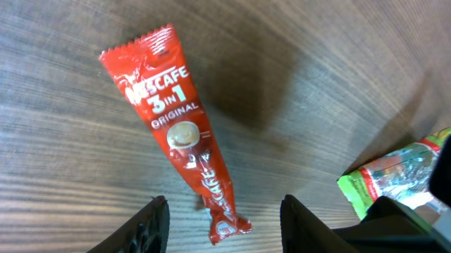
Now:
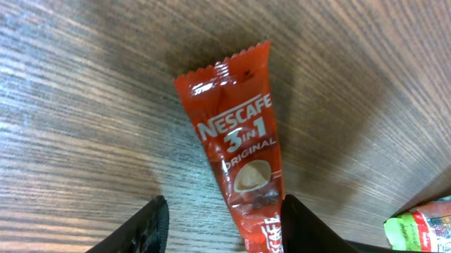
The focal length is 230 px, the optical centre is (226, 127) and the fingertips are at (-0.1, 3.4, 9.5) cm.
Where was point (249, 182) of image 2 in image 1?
[183, 140]
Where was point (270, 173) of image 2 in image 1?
[198, 133]
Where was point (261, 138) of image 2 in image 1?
[182, 102]
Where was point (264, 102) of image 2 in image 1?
[180, 73]
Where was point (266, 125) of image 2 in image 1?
[184, 92]
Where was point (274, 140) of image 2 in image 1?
[196, 104]
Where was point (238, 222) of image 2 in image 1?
[185, 176]
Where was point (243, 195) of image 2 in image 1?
[180, 151]
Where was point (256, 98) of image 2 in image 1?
[172, 70]
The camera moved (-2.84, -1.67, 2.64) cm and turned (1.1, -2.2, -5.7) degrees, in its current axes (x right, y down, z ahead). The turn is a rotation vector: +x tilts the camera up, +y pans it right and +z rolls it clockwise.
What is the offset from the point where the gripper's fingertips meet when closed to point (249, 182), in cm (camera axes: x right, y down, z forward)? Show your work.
Match in image 1: (183, 140)
Lens distortion: small
With the camera's turn undone = (183, 140) rotated by (-1.1, 2.2, 5.7) degrees = (191, 140)
Shift in x = 191 - 249 = -58 px
Pixels from centre = 191 - 226 = -35 px
Depth = (focal length · move right - pixels from centre · move ahead) / shift = (230 · (-2.84) - (-35) · 2.64) / (-58) = (-653.2 - (-92.4)) / (-58) = -560.8 / (-58) = 9.7 cm
Right of the camera = (x - centre x) · depth / focal length = (249 - 226) · 9.7 / 230 = 1.0 cm
Down from the camera = (y - centre y) · depth / focal length = (182 - 127) · 9.7 / 230 = 2.3 cm
Offset = (right, down, depth) - fingertips = (1.0, 2.3, 9.7) - (-0.1, 3.4, 9.5) = (1.1, -1.1, 0.2) cm
If I closed now, would that point be between the fingertips? maybe
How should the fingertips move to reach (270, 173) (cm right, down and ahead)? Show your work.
Match in image 1: (198, 133)
Lens distortion: small
With the camera's turn undone = (198, 133) rotated by (-1.1, 2.2, 5.7) degrees = (206, 135)
Shift in x = 206 - 270 = -64 px
Pixels from centre = 206 - 226 = -20 px
Depth = (focal length · move right - pixels from centre · move ahead) / shift = (230 · (-2.84) - (-20) · 2.64) / (-64) = (-653.2 - (-52.8)) / (-64) = -600.4 / (-64) = 9.4 cm
Right of the camera = (x - centre x) · depth / focal length = (270 - 226) · 9.4 / 230 = 1.8 cm
Down from the camera = (y - centre y) · depth / focal length = (173 - 127) · 9.4 / 230 = 1.9 cm
Offset = (right, down, depth) - fingertips = (1.8, 1.9, 9.4) - (-0.1, 3.4, 9.5) = (1.9, -1.5, -0.1) cm
If I closed now, would that point be between the fingertips? maybe
